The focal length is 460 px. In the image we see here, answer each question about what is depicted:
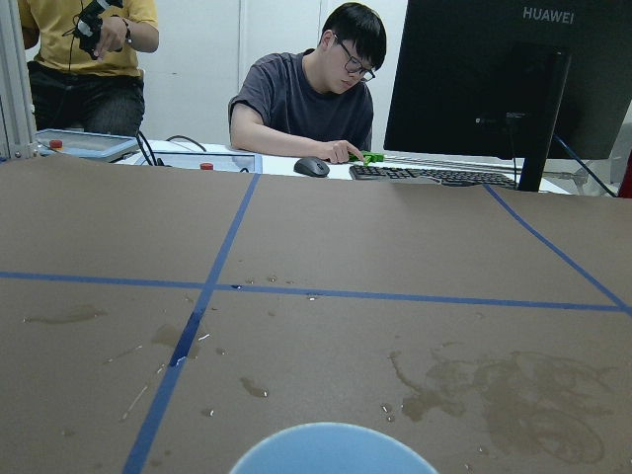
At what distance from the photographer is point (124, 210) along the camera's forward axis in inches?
22.92

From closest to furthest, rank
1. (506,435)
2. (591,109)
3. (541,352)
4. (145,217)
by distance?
(506,435) < (541,352) < (145,217) < (591,109)

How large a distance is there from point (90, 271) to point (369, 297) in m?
0.266

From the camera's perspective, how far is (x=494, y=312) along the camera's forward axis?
415mm

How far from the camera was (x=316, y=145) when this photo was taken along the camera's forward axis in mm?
1325

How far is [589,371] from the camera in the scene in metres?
0.344

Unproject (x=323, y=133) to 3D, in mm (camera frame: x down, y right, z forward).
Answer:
(-327, 23, 1465)

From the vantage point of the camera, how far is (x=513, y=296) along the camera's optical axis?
1.463 feet

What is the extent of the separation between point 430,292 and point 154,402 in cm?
26.8

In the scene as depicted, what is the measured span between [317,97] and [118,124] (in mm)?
731

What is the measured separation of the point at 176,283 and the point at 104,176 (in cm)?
37.8

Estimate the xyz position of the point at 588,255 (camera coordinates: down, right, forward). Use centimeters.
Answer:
(2.4, 33.3, 55.8)

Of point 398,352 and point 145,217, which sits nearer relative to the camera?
point 398,352

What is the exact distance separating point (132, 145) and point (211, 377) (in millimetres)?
1083

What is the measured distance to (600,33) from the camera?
86.2 centimetres

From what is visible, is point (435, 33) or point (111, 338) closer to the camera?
point (111, 338)

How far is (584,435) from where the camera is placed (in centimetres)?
28.4

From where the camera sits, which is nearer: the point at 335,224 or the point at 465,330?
the point at 465,330

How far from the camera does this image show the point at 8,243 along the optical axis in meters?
0.473

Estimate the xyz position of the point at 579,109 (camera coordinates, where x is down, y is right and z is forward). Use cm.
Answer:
(-25.7, 53.6, 92.6)

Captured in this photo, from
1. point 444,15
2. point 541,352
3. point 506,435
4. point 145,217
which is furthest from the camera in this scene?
point 444,15

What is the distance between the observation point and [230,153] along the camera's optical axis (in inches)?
47.52

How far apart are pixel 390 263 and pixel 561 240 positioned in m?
0.262
